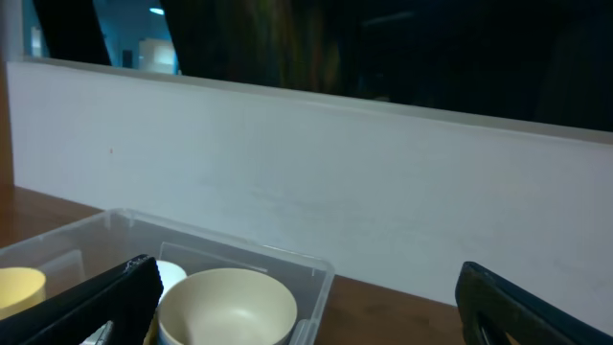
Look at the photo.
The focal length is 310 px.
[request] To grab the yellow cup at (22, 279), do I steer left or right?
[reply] I'm going with left.
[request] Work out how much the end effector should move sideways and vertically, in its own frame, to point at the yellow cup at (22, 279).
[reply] You'd move 306 mm to the left and 174 mm down.
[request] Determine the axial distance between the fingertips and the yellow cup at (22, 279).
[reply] 181 mm from the fingertips.
